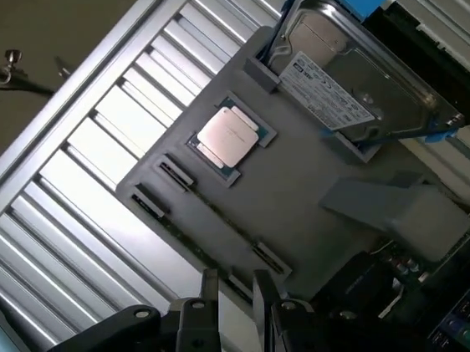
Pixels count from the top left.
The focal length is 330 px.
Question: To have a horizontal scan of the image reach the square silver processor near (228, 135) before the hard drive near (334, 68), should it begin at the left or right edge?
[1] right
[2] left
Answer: [2] left

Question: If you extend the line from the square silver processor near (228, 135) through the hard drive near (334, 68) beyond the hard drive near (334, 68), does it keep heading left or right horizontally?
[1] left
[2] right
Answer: [2] right

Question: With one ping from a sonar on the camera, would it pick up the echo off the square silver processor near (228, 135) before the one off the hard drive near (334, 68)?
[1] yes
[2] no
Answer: [2] no

